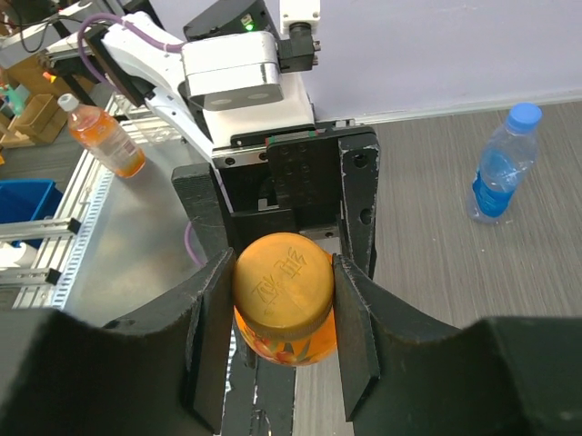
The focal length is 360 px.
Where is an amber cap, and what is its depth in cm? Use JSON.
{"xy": [284, 272], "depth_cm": 13.0}
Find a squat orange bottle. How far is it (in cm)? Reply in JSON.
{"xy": [94, 127], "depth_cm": 69.3}
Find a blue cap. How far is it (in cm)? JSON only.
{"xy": [524, 117], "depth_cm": 39.6}
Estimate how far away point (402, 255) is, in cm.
57.6
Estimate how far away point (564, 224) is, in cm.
54.0
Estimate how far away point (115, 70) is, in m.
0.454
